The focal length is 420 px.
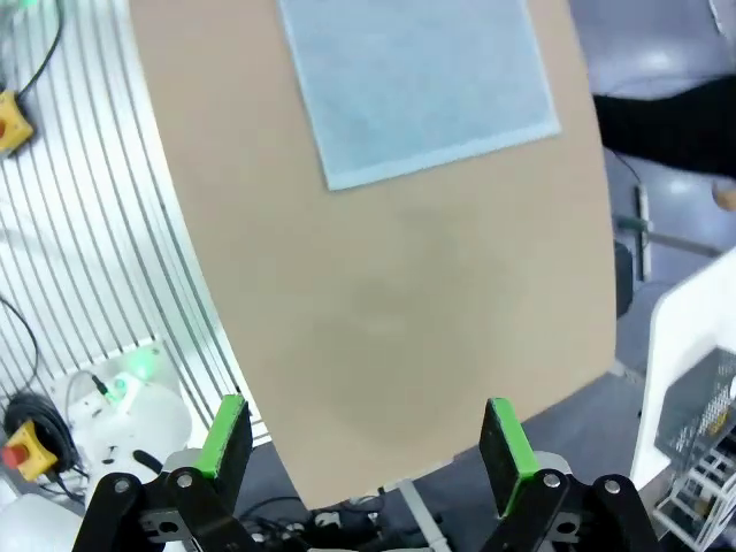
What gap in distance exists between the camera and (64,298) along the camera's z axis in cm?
51.3

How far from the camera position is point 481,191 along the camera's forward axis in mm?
513

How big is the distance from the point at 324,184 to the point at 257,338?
0.640 ft

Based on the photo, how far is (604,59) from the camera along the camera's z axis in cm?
152.2

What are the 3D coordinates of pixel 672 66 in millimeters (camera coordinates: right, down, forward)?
(1722, -1239, 1669)

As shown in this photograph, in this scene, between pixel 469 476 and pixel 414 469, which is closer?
pixel 414 469

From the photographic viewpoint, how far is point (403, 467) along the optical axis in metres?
0.59

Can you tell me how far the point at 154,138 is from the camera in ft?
1.65

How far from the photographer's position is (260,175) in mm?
432

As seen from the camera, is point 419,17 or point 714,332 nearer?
point 419,17

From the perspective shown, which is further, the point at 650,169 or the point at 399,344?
the point at 650,169

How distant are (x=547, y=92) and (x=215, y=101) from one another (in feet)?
1.44

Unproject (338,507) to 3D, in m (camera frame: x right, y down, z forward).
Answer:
(-0.138, 0.999, 1.670)

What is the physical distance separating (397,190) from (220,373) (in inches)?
15.25

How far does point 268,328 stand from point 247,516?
1548mm

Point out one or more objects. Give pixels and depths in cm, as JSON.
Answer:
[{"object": "towel", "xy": [420, 79], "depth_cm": 45.5}]

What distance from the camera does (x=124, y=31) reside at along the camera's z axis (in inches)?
17.56

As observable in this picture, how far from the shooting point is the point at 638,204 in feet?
5.90
